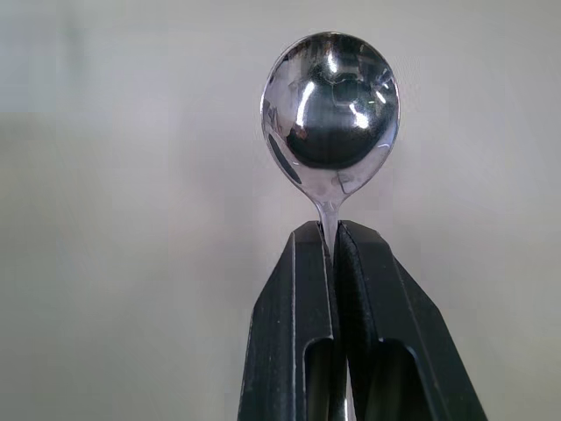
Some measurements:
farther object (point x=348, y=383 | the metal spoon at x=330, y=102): metal spoon at x=330, y=102
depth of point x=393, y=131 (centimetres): 10.7
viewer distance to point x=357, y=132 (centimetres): 10.3
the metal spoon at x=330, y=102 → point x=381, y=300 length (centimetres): 6.3
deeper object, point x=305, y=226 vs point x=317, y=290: point x=305, y=226
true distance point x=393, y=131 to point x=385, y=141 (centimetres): 0.5
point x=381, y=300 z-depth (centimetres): 6.3
